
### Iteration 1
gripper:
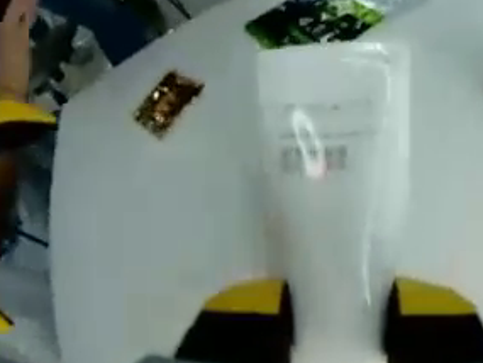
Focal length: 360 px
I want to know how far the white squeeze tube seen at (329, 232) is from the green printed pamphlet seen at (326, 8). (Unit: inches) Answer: It's about 11.0 inches.

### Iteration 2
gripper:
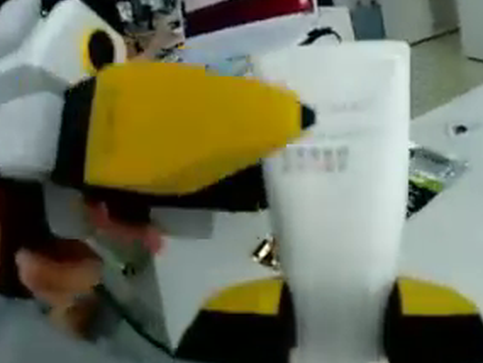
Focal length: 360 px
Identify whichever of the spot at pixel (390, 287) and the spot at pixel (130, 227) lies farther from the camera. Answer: The spot at pixel (130, 227).
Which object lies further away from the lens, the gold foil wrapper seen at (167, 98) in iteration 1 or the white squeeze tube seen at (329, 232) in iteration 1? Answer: The gold foil wrapper is deeper.
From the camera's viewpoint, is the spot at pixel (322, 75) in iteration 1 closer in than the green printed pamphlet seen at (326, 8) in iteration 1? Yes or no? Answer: Yes.
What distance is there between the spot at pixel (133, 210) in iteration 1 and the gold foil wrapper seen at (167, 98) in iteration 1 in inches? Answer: 4.6 inches or so.
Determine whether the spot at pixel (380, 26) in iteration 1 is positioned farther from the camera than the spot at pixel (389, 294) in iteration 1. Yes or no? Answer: Yes.
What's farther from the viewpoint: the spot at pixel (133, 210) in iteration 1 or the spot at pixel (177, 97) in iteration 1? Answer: I think the spot at pixel (177, 97) in iteration 1.
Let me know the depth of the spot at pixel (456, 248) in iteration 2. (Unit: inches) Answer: Approximately 12.4 inches.
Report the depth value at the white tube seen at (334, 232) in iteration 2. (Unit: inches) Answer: That's 3.6 inches.
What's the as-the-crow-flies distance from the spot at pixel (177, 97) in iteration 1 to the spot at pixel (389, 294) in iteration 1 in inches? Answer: Just about 10.8 inches.
